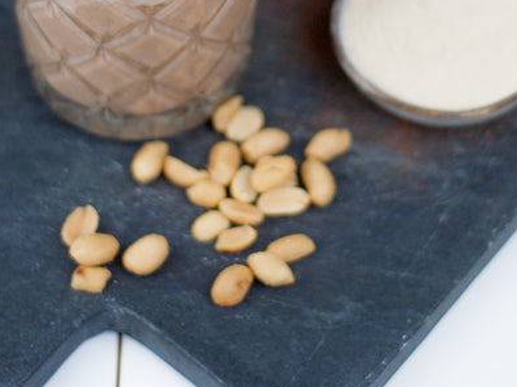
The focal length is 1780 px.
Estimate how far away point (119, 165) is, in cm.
52.2
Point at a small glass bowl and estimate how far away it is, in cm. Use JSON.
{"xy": [422, 109], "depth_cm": 52.4}
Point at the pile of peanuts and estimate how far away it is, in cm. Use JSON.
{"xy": [222, 202], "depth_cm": 51.0}
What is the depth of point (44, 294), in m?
0.489
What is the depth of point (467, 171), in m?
0.523
